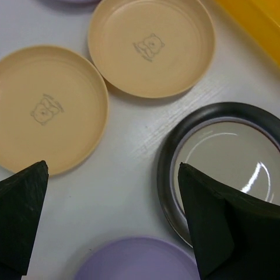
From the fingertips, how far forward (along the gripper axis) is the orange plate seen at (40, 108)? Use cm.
18.5
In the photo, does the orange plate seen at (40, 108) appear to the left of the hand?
yes
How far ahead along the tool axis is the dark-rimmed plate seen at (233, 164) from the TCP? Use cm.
11.0
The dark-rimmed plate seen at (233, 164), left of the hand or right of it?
right
